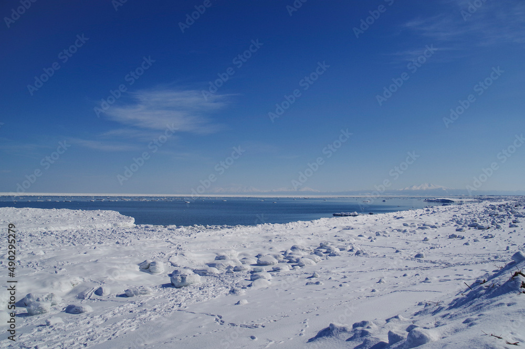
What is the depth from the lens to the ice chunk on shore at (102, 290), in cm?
602.7
